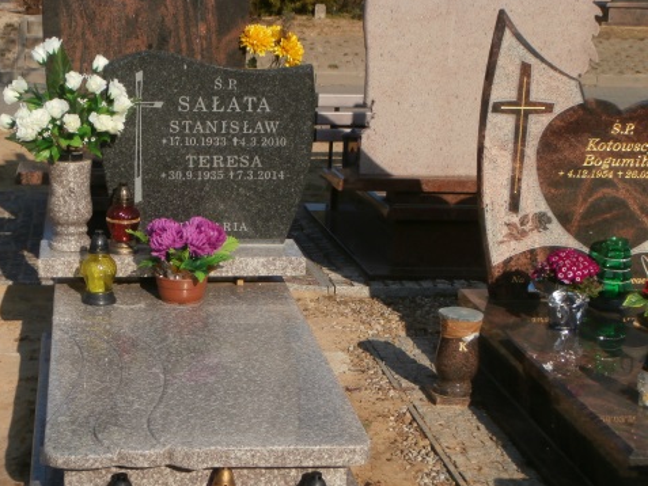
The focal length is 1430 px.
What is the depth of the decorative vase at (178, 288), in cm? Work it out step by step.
Edge pixels: (155, 282), (207, 283)
Real size ~ 17.9 cm
Size in the image = sqrt((207 - 155)**2 + (283 - 282)**2) = 52 px
Distance from the camera = focal length * real size / size in the image = 1430 * 17.9 / 52 = 492.2 cm
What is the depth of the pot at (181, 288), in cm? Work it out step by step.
Edge pixels: (156, 284), (207, 285)
Real size ~ 17.5 cm
Size in the image = sqrt((207 - 156)**2 + (285 - 284)**2) = 51 px
Distance from the camera = focal length * real size / size in the image = 1430 * 17.5 / 51 = 490.7 cm
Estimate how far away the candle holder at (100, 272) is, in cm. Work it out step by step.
Edge pixels: (98, 230), (98, 306)
Real size ~ 26.0 cm
Size in the image = 306 - 230 = 76 px
Distance from the camera = focal length * real size / size in the image = 1430 * 26.0 / 76 = 489.2 cm
